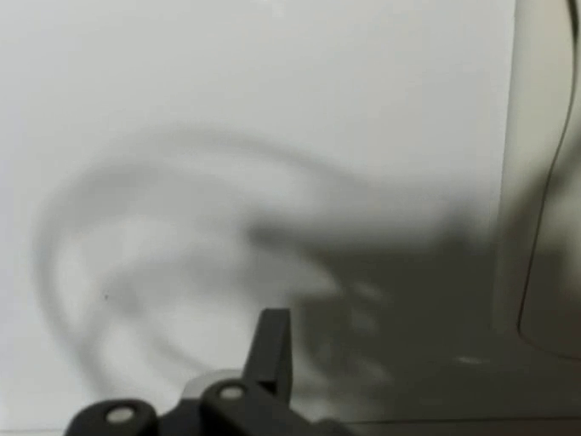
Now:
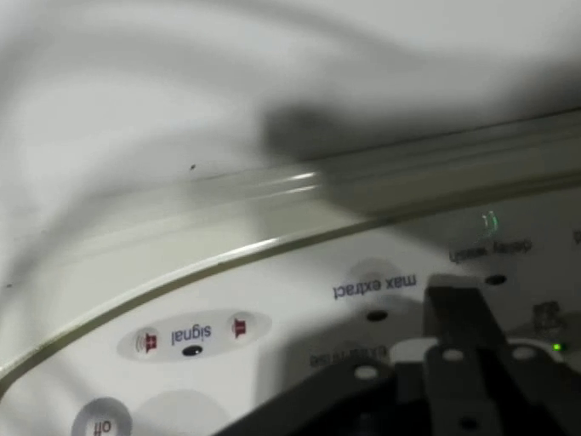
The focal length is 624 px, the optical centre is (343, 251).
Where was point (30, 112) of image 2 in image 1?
[89, 387]
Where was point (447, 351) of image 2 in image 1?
on the gripper
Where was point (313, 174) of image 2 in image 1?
hidden
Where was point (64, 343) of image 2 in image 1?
out of view
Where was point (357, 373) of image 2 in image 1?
on the gripper
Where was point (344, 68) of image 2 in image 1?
hidden
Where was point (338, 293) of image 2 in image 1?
out of view
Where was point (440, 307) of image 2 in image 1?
on the gripper
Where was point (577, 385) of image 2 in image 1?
on the gripper
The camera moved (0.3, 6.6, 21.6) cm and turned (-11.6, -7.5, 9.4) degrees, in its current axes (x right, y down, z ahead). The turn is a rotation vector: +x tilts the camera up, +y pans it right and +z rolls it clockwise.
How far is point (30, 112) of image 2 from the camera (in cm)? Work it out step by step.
Match in image 1: (89, 387)
Lens distortion: small
Corrected for the turn = (89, 387) rotated by (11.6, 7.5, -9.4) degrees = (199, 286)
Parallax in y = 286 - 112 = 174 px
Pixels from centre = 286 - 251 = 35 px
Depth = (focal length * move down - pixels from centre * move ahead) / parallax = (624 * 6.6 - 35 * 21.6) / 174 = (4118.4 - 756) / 174 = 3362.4 / 174 = 19.3 cm
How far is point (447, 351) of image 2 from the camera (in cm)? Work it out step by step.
Match in image 1: it moves with the camera, so can't triangulate
Depth by eye ~ 12.8 cm
